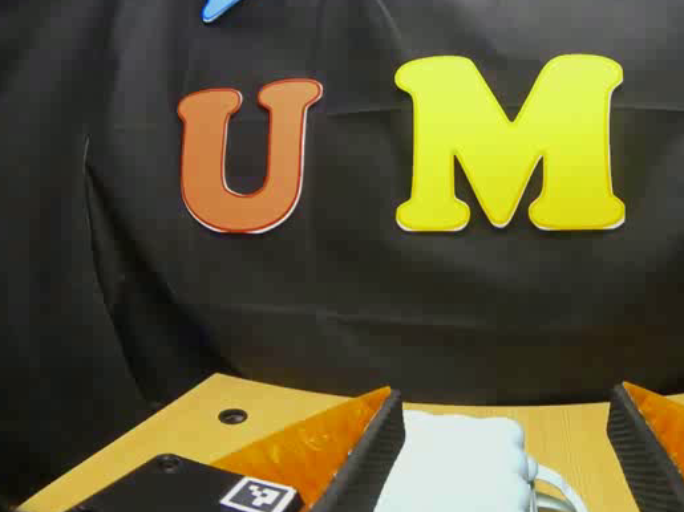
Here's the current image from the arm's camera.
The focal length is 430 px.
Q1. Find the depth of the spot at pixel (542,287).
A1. 53.9 centimetres

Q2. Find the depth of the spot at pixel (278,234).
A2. 68.4 centimetres

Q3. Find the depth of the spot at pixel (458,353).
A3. 60.9 centimetres

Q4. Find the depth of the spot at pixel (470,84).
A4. 52.7 centimetres

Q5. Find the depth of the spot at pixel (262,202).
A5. 68.8 centimetres

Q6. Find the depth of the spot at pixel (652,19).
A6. 40.1 centimetres

